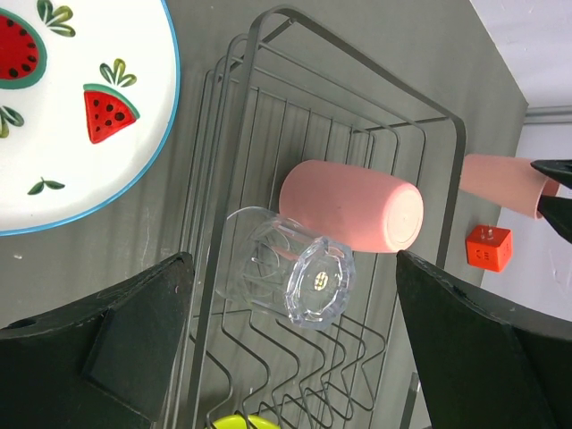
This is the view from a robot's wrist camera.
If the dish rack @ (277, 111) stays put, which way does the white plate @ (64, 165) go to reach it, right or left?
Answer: right
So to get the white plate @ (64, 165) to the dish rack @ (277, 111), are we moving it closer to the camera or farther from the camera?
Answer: farther
